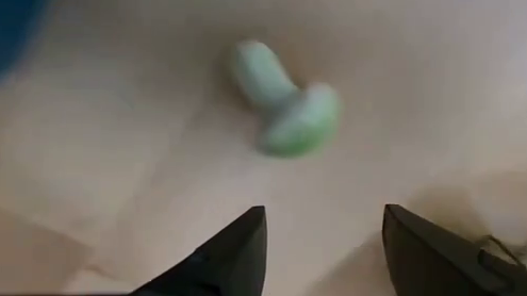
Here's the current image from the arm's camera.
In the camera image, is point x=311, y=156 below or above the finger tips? Above
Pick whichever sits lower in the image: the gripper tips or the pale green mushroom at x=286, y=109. The gripper tips
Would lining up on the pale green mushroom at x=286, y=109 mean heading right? No
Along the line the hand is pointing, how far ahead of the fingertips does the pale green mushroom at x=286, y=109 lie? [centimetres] 1.8
